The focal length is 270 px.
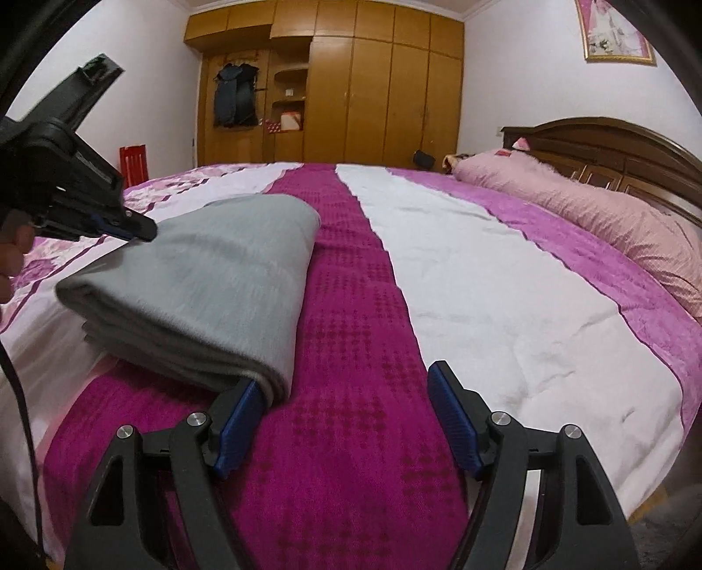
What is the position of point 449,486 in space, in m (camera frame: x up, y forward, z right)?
(-0.071, 0.075, 0.036)

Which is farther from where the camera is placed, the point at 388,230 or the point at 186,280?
the point at 388,230

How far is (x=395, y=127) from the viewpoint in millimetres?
2303

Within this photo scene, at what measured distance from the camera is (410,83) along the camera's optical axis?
2057 mm

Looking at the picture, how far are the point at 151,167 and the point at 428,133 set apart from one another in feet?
9.110

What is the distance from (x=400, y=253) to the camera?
30.2cm

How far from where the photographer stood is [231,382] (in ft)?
0.327

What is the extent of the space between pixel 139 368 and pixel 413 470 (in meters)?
0.149

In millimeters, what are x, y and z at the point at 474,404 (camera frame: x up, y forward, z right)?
(-39, 80, 43)

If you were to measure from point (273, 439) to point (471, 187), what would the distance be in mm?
1255

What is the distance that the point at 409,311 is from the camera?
0.652ft

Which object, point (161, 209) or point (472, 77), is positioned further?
point (472, 77)

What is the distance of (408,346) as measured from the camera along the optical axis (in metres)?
0.150

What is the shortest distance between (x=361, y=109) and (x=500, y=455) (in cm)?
281.4

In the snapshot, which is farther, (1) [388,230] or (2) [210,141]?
(2) [210,141]

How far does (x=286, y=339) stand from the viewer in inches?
4.67

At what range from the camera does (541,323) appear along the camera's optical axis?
19.8 cm

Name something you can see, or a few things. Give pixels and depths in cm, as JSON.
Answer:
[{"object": "bed", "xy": [505, 285], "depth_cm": 25.7}]
